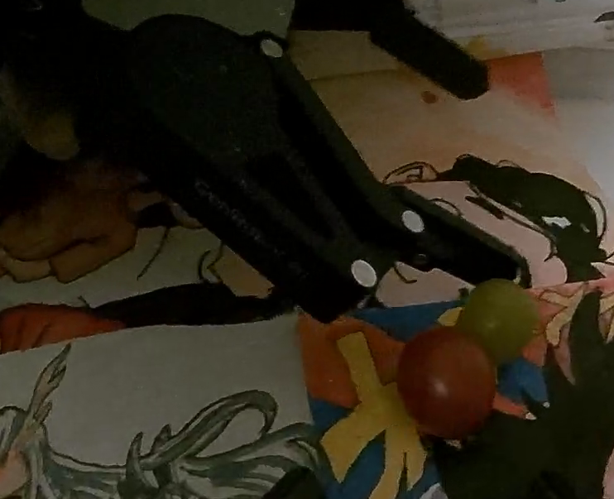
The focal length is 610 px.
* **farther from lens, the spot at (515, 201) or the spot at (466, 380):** The spot at (515, 201).
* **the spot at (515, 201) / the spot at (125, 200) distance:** 6.4 inches.
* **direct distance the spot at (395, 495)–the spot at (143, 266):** 5.0 inches.
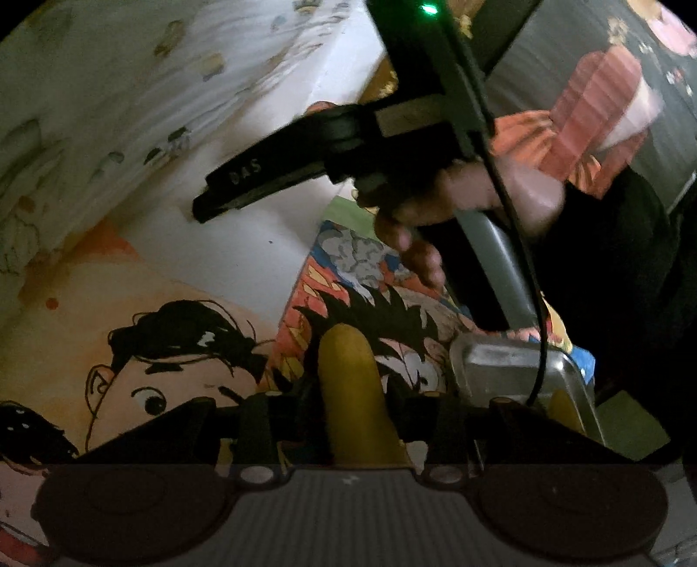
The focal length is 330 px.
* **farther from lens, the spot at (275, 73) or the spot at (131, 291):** The spot at (275, 73).
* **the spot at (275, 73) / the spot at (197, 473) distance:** 10.3 inches.
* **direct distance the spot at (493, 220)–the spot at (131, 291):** 7.7 inches.
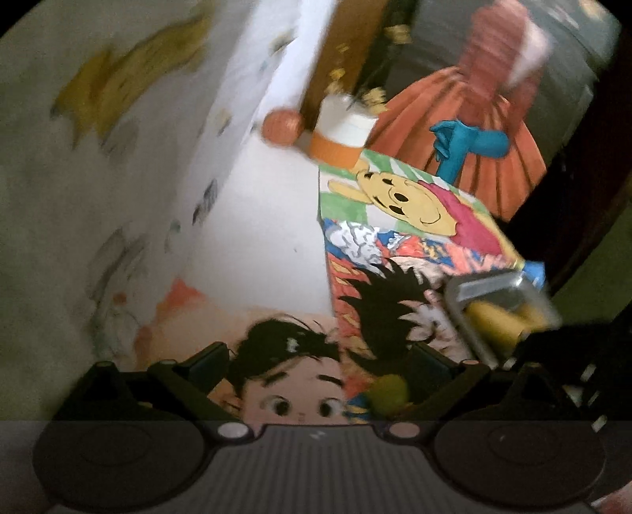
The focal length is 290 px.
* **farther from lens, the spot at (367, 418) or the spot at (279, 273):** The spot at (279, 273).
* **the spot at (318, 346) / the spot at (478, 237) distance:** 14.1 inches.
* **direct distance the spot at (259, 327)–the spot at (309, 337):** 1.4 inches.
